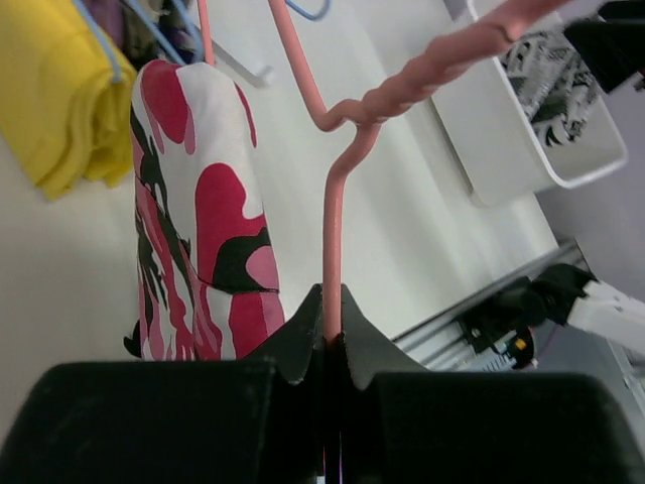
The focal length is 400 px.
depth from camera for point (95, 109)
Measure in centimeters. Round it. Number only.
30
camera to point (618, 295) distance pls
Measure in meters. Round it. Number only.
0.53
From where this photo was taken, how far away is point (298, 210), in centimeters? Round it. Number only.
55
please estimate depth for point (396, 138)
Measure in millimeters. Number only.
682
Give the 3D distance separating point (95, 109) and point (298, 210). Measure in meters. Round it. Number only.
0.29
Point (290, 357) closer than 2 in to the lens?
no
